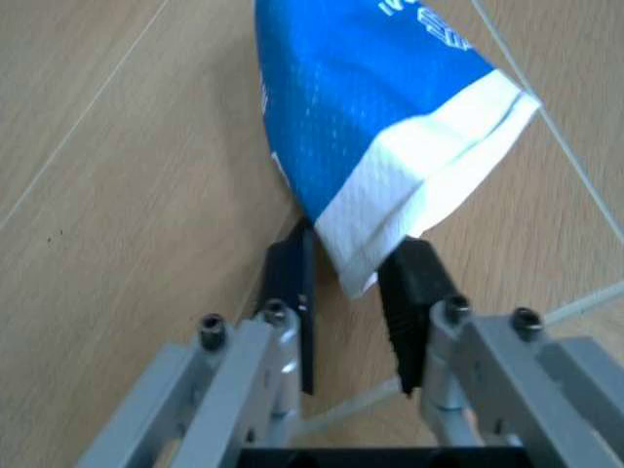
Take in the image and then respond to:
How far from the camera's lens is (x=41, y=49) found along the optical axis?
0.205 metres

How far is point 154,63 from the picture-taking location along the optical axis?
7.45 inches

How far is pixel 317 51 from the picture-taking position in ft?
0.425

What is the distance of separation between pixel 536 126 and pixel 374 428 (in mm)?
131

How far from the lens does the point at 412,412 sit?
0.413 ft

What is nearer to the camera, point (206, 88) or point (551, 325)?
point (551, 325)

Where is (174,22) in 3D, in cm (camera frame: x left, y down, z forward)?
(8.5, -10.2, 19.9)

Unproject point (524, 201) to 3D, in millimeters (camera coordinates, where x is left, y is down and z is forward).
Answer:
(-96, -12, 140)

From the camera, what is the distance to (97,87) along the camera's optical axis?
0.189m

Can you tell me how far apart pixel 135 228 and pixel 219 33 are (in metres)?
0.102

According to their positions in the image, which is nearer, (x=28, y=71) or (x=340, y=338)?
(x=340, y=338)

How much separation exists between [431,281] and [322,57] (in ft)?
0.259

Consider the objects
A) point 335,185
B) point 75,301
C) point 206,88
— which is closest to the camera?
point 335,185

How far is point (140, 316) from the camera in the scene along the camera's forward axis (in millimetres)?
141

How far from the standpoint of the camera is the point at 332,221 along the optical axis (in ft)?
0.407

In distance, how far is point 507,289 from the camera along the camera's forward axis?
0.129 m

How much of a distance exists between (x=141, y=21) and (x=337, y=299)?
185 mm

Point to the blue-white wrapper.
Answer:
(380,127)
